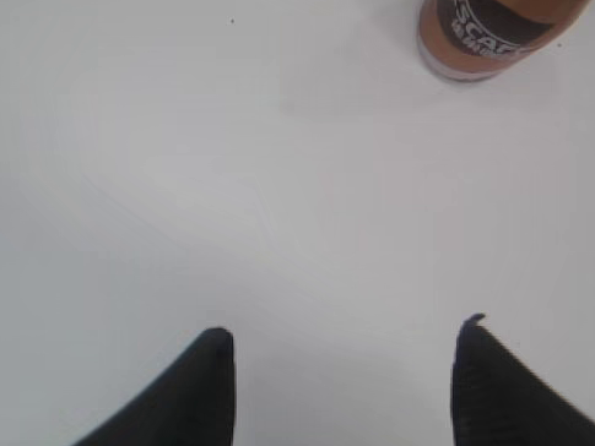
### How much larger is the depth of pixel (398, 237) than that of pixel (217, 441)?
21.4 centimetres.

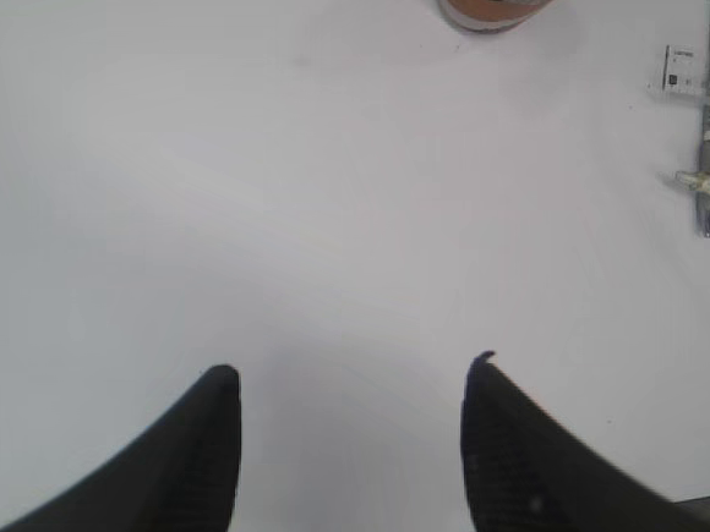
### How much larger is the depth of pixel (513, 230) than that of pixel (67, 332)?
4.4 centimetres.

